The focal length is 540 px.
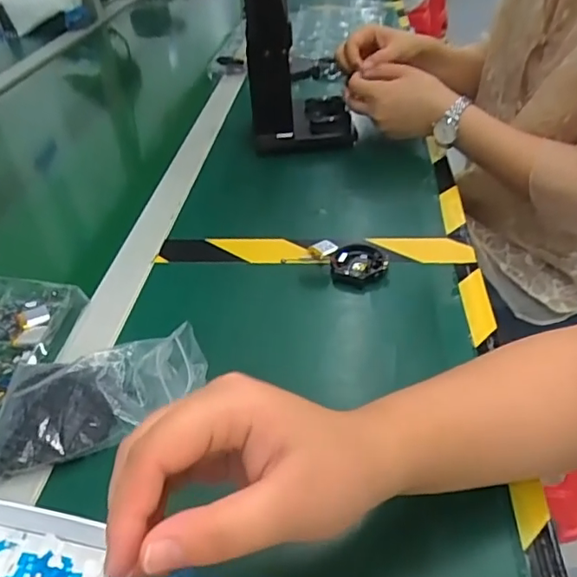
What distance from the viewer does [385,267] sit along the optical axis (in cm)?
47.8

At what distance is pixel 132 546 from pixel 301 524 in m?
0.060

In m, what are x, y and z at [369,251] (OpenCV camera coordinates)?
(0.075, -0.034, 0.501)

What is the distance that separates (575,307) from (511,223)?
0.420 ft

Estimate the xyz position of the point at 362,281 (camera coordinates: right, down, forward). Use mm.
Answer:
(64, -6, 470)

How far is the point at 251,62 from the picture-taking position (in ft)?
2.136

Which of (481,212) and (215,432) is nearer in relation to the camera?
(215,432)

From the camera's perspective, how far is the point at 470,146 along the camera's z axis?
0.609 metres

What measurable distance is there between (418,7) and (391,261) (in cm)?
235.6

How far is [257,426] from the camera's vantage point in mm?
210

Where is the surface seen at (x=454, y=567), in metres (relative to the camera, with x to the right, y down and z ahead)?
(0.088, 0.147, 0.289)

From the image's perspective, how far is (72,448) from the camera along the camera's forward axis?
346 millimetres

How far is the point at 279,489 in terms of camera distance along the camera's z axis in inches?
7.87

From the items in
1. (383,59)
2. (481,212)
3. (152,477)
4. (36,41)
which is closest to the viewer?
(152,477)

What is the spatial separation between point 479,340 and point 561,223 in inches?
10.71

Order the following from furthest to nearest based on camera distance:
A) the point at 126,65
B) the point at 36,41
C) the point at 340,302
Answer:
1. the point at 126,65
2. the point at 36,41
3. the point at 340,302

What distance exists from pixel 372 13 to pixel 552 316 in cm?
83.5

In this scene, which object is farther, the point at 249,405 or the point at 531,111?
the point at 531,111

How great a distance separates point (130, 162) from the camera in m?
1.730

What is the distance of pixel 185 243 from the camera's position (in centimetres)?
54.2

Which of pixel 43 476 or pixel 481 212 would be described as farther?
pixel 481 212

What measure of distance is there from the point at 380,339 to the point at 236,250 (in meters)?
0.181

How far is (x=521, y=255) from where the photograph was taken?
27.22 inches
